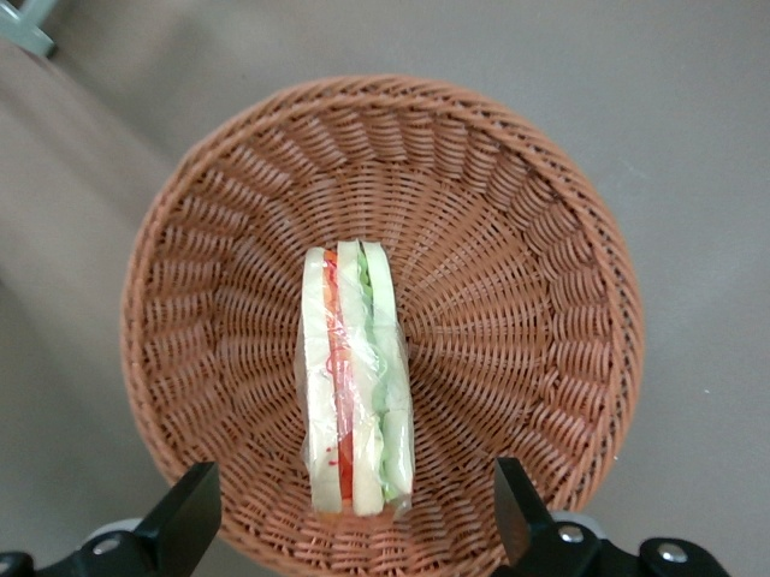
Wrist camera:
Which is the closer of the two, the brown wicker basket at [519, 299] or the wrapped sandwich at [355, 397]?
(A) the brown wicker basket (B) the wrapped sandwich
B

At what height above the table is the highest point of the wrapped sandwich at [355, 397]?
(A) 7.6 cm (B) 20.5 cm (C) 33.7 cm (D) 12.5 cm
D

